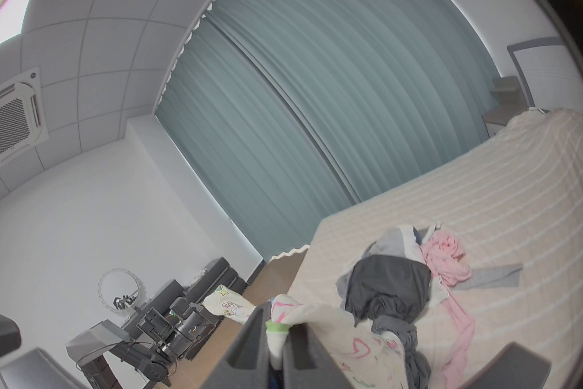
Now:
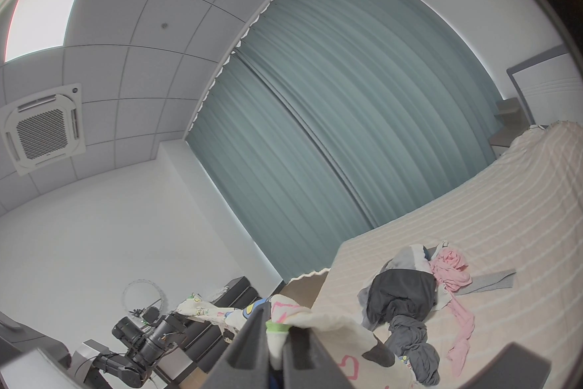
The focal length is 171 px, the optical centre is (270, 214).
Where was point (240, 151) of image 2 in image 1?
[211, 124]
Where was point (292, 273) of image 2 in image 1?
[271, 251]
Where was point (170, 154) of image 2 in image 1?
[139, 132]
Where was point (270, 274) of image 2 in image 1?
[250, 253]
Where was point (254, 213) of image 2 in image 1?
[230, 190]
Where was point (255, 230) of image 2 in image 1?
[231, 208]
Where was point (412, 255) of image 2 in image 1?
[401, 239]
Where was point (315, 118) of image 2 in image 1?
[292, 83]
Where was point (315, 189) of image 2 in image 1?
[293, 162]
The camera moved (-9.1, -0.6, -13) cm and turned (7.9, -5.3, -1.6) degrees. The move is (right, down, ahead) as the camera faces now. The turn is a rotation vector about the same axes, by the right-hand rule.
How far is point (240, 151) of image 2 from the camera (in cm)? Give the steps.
Match in image 1: (211, 124)
Lens distortion: too large to triangulate
Estimated depth: about 208.3 cm
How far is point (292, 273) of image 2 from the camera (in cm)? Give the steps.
Match in image 1: (271, 251)
Lens distortion: small
Corrected for the turn = (271, 251) rotated by (-7.9, 5.3, 1.6) degrees = (286, 277)
Shift in x = 286 - 292 = -6 px, too small to triangulate
Estimated depth: about 238.3 cm
